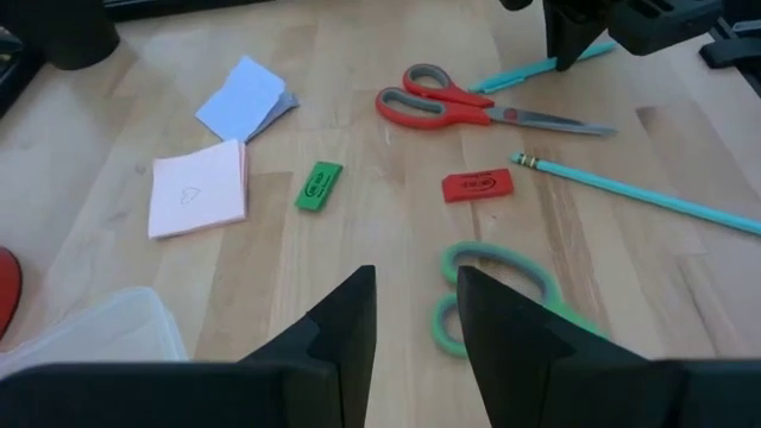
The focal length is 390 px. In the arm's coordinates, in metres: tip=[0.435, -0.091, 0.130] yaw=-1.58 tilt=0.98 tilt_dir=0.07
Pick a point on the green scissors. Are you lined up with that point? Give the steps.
Green scissors: pixel (546, 283)
Spot straight below the gripper: (429, 388)
Error right in the picture ~ 0.074 m
Error up in the picture ~ 0.055 m
Picture right, in the arm's axes = (cos(yaw), sin(yaw)) = (cos(-1.58), sin(-1.58)) = (-0.009, -1.000)
Picture up, in the arm's axes = (-sin(yaw), cos(yaw)) = (1.000, -0.009)
Move = error right * picture right + error up * picture up = 0.074 * (-0.009, -1.000) + 0.055 * (1.000, -0.009) = (0.054, -0.074) m
Target = tip + move = (0.435, -0.091) + (0.054, -0.074) = (0.489, -0.165) m
Length of the move = sqrt(0.054**2 + (-0.074)**2) = 0.092 m
Lined up (within 0.02 m)? 0.092 >= 0.02, so no
